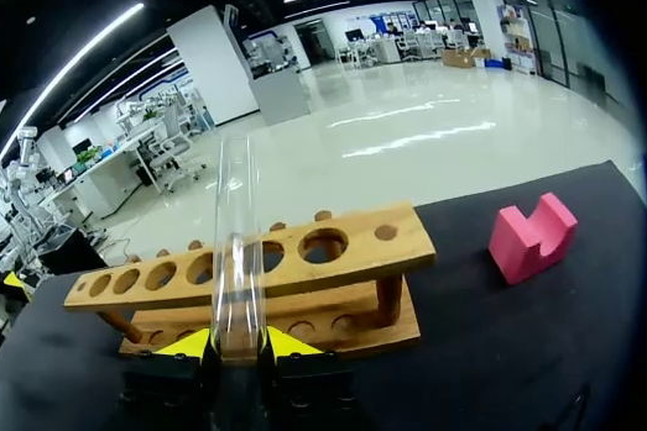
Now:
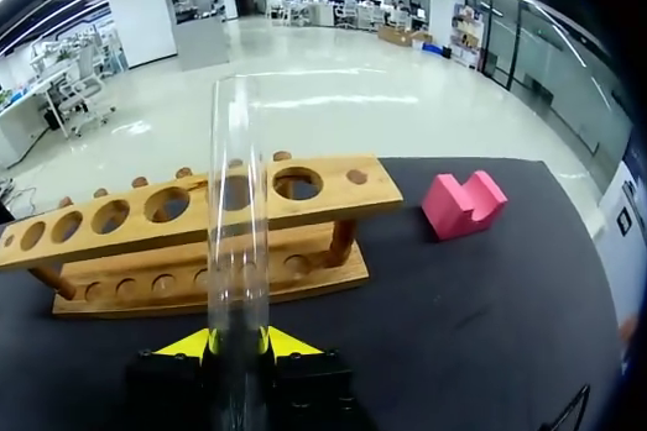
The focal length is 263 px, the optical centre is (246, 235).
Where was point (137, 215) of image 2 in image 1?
[181, 276]
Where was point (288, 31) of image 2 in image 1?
[361, 73]
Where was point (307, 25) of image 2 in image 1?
[376, 64]
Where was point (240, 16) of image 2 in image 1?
[313, 65]
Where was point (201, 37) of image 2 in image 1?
[277, 90]
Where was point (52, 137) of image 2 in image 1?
[146, 193]
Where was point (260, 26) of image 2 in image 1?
[333, 72]
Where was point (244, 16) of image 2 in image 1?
[316, 64]
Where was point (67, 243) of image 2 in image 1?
[125, 295]
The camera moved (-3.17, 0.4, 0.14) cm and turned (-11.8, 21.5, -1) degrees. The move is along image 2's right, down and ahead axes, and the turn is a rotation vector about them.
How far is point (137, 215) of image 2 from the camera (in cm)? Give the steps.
In image 1: (181, 276)
Lens distortion: small
Without the rotation = (181, 276) rotated by (11.8, -21.5, 1) degrees = (60, 221)
Parallax in x = 60 - 137 = -77 px
Pixels from centre = 60 - 246 = -186 px
Depth = (focal length · move right - pixels from centre · move ahead) / parallax = (263 · (-3.17) - (-186) · 0.14) / (-77) = (-833.71 - (-26.04)) / (-77) = -807.67 / (-77) = 10.5 cm
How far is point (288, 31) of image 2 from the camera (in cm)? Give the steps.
In image 1: (361, 73)
Lens distortion: too large to triangulate
Depth by eye ≈ 385.1 cm
